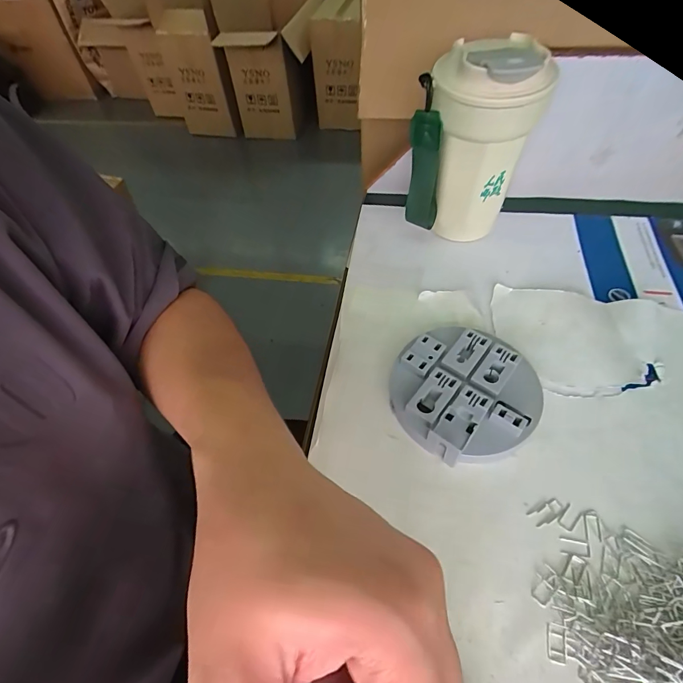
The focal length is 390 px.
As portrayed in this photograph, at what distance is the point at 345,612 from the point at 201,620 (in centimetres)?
4.5

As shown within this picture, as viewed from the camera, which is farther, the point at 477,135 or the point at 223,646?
the point at 477,135

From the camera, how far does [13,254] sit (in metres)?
0.18

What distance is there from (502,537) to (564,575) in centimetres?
3.5

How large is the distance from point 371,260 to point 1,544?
0.32m

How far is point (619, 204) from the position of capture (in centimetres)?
41.3

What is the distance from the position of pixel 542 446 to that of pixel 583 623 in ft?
0.32

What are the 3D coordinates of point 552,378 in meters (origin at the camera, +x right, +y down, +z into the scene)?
(0.156, 0.027, 0.291)

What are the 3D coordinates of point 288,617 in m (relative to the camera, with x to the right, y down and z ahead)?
(-0.015, 0.080, 0.115)

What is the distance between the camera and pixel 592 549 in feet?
0.74

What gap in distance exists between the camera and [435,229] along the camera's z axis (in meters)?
0.39

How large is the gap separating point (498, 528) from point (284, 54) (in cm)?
193.6

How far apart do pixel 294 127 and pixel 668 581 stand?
2.15 metres

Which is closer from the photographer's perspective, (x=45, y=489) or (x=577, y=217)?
(x=45, y=489)

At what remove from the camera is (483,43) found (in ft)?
0.99

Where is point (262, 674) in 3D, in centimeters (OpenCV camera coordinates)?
(-2.3, 9.6, 11.3)

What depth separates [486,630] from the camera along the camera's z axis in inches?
8.19

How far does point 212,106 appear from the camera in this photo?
193.8 centimetres

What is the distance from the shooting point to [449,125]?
11.62 inches

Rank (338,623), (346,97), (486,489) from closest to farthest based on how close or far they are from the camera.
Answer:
1. (338,623)
2. (486,489)
3. (346,97)

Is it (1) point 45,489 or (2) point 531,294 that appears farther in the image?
(2) point 531,294

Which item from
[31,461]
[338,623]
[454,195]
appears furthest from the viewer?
[454,195]

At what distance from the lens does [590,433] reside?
27.0 centimetres
